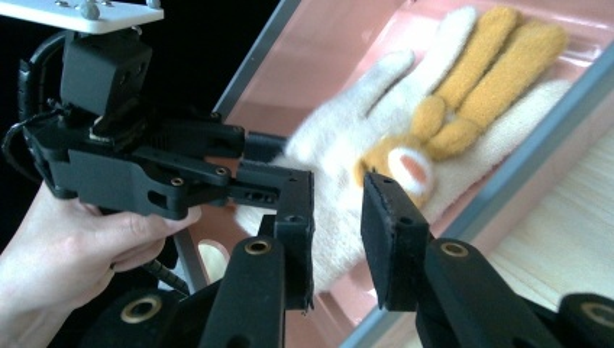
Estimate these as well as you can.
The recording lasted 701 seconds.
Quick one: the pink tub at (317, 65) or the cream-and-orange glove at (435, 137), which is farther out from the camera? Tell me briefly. The pink tub is the more distant one.
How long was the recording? The recording lasted 701 seconds.
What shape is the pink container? Rectangular
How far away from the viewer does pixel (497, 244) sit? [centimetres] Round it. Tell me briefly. Approximately 17 centimetres.
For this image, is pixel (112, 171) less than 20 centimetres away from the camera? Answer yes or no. yes
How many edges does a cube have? A cube has 12 edges.
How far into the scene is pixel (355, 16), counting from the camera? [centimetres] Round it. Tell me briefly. That's 25 centimetres.
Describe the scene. A fuzzy cream-and-orange glove lies in a pink container with a grey rim. Black gripper jaws reach in from the bottom, and a hand holds another black gripper device on the left. Part of a pale wooden surface shows on the right.
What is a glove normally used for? Keeping hands warm or protected
